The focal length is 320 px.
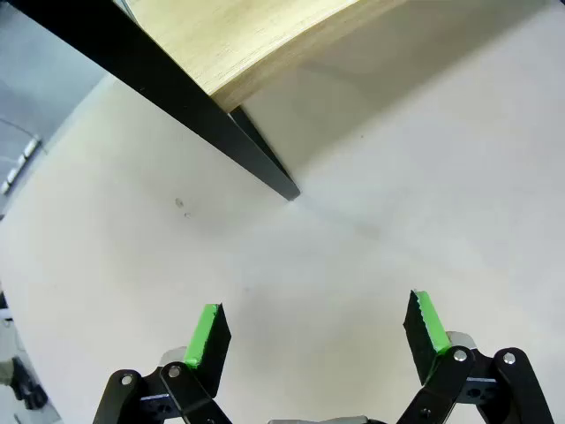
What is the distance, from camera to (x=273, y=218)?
0.812ft

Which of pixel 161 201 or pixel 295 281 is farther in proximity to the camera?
pixel 161 201

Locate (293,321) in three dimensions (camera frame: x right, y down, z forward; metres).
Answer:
(0.008, 0.080, 0.236)

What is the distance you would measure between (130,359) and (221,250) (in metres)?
0.14

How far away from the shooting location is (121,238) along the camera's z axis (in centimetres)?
27.3

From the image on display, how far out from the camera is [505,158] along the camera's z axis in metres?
0.22

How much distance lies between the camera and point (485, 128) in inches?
8.75

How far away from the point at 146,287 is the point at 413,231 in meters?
0.23

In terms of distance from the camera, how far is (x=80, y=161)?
11.64 inches

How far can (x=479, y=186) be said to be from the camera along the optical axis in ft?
0.72

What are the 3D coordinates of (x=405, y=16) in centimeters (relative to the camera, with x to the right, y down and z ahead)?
(11.6, -18.9, 24.5)

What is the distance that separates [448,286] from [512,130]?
145 millimetres

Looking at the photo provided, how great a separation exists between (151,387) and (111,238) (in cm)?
22.3

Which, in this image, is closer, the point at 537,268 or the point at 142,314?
the point at 537,268

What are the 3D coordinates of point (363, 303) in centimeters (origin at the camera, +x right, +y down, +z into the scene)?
(6.0, 6.5, 22.8)

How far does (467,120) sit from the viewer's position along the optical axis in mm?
226

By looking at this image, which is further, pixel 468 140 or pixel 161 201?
pixel 161 201

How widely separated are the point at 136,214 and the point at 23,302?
0.23m

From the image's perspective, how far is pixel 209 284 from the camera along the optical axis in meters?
0.25

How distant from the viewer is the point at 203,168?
10.38 inches

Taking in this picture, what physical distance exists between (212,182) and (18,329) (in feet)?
1.12
